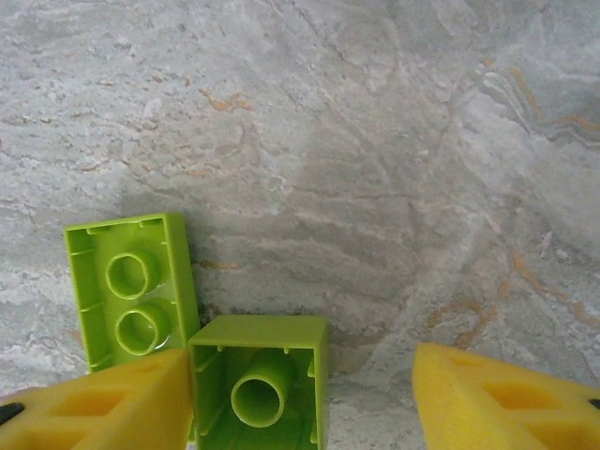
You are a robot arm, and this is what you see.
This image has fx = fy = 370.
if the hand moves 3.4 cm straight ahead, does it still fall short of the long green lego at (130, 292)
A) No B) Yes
A)
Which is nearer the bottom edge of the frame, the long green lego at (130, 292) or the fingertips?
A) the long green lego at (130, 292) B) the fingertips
B)
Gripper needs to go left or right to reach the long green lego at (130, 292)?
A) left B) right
A)
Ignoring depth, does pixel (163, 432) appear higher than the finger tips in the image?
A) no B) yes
A)
